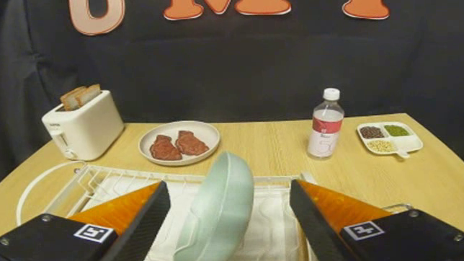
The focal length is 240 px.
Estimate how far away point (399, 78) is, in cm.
58.4
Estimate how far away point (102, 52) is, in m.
0.72
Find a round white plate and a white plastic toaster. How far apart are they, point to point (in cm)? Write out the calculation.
Round white plate: at (205, 132), depth ≈ 60.7 cm
White plastic toaster: at (83, 130), depth ≈ 47.6 cm
Gap across the image ≈ 27.7 cm
Depth gap = 60.7 - 47.6 = 13.1 cm
Straight-line distance = √(gap across the image² + depth gap²) = √(27.7² + 13.1²) = 30.6 cm
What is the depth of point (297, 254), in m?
0.25
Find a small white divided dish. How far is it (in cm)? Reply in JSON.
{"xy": [407, 143], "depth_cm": 43.7}
